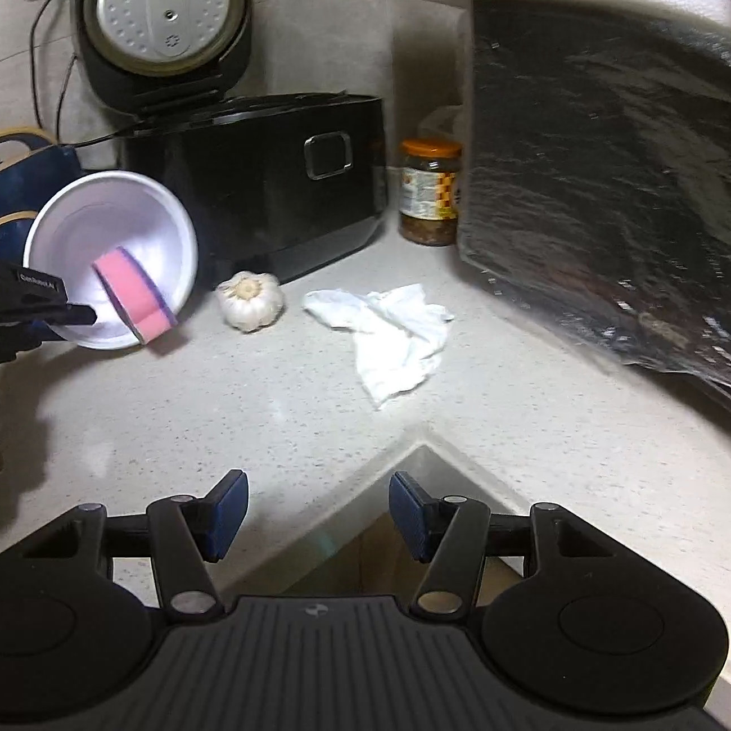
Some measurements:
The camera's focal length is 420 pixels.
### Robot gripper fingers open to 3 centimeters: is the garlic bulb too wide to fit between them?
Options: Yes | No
Yes

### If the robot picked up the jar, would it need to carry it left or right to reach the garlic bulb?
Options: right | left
left

